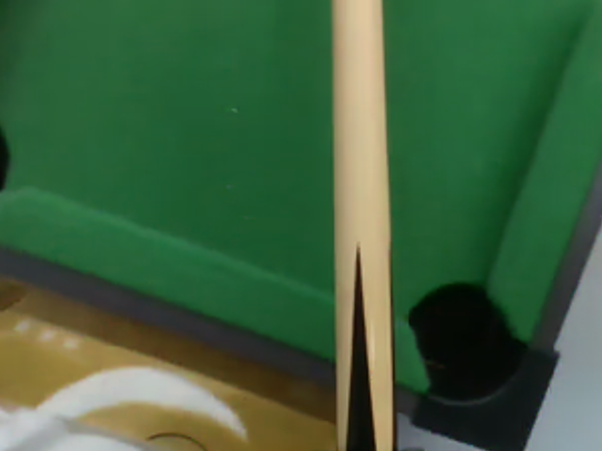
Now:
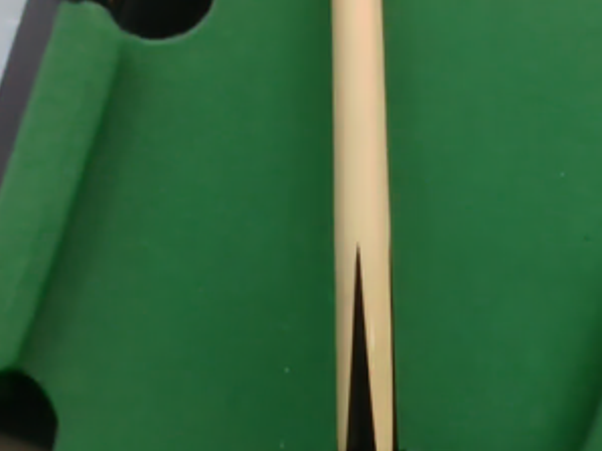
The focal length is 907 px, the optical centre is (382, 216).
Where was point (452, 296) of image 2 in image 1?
[395, 41]
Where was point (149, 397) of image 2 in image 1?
[99, 130]
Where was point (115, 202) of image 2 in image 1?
out of view
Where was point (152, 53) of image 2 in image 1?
out of view
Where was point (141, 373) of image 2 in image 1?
[91, 106]
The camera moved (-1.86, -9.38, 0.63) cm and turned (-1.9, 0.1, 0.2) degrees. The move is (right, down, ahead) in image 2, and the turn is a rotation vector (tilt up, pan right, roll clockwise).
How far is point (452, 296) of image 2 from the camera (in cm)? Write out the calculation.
Same point in image 1: (395, 41)
Lens distortion: small
With the camera's turn undone = (395, 41) rotated by (1.9, -0.1, -0.2) degrees = (393, 10)
Shift in y = 10 − 296 = -286 px
Pixels from centre = 10 − 216 = -206 px
Depth = (focal length × move down − pixels from centre × move ahead) ÷ shift = (907 × (-9.38) − (-206) × 0.63) ÷ (-286) = (-8507.66 − (-129.78)) ÷ (-286) = -8377.88 ÷ (-286) = 29.3 cm
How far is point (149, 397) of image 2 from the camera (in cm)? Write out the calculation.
Same point in image 1: (99, 130)
Lens distortion: small
With the camera's turn undone = (99, 130) rotated by (1.9, -0.1, -0.2) degrees = (96, 100)
Shift in y = 100 − 397 = -297 px
Pixels from centre = 100 − 216 = -116 px
Depth = (focal length × move down − pixels from centre × move ahead) ÷ shift = (907 × (-9.38) − (-116) × 0.63) ÷ (-297) = (-8507.66 − (-73.08)) ÷ (-297) = -8434.58 ÷ (-297) = 28.4 cm
